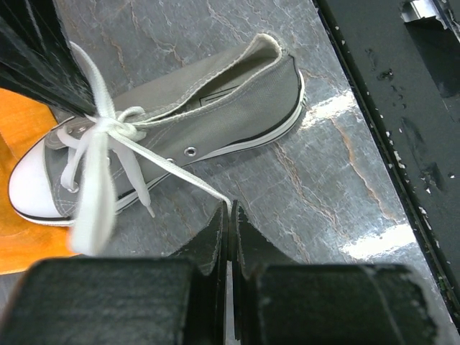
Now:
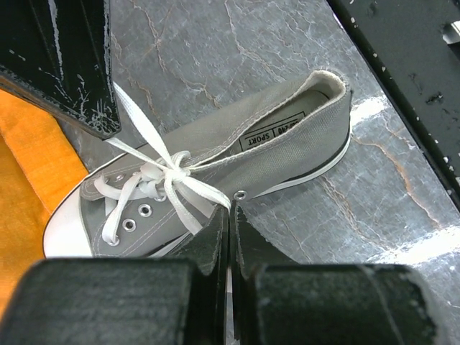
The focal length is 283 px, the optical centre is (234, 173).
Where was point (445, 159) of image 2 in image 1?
[387, 133]
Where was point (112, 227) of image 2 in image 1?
[70, 175]
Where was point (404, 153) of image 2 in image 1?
[351, 125]
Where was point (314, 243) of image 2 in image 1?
[262, 204]
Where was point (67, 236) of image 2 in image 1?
[31, 181]
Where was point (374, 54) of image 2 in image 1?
[336, 27]
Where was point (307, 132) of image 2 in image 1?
[251, 94]
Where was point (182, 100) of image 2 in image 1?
[151, 60]
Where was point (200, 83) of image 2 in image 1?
[170, 43]
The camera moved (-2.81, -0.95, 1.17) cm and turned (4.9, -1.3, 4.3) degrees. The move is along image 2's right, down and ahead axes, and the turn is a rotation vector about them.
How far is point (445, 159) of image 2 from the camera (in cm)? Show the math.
In image 1: (387, 133)
Lens distortion: small
With the camera's turn undone = (387, 133) rotated by (-4.9, 1.3, -4.3) degrees = (391, 145)
Parallax in x = 391 − 445 = -54 px
Pixels from centre = 391 − 234 = 157 px
Depth = (focal length × move right − pixels from centre × move ahead) ÷ parallax = (283 × (-2.81) − 157 × 1.17) ÷ (-54) = (-795.23 − 183.69) ÷ (-54) = -978.92 ÷ (-54) = 18.1 cm
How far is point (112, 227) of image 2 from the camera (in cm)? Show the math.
In image 1: (70, 175)
Lens distortion: small
With the camera's turn undone = (70, 175) rotated by (-4.9, 1.3, -4.3) degrees = (79, 211)
Parallax in x = 79 − 112 = -33 px
Pixels from centre = 79 − 234 = -155 px
Depth = (focal length × move right − pixels from centre × move ahead) ÷ parallax = (283 × (-2.81) − (-155) × 1.17) ÷ (-33) = (-795.23 − (-181.35)) ÷ (-33) = -613.88 ÷ (-33) = 18.6 cm
